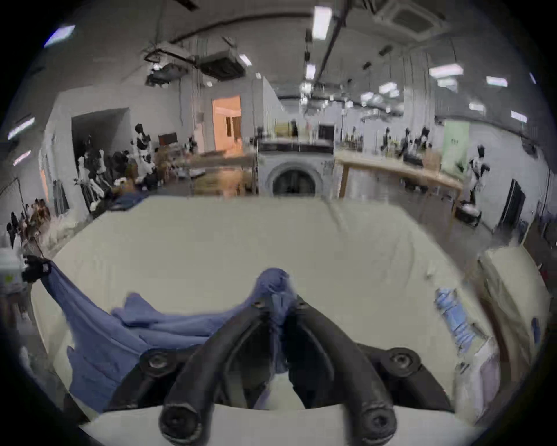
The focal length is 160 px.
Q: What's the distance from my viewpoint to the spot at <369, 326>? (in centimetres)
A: 28.4
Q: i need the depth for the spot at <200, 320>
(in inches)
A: 10.1
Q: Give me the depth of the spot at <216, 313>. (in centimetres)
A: 31.8
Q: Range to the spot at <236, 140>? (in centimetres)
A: 561.1
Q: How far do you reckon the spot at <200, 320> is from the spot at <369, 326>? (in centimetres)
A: 35.3
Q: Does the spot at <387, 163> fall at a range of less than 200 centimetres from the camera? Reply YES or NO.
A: YES
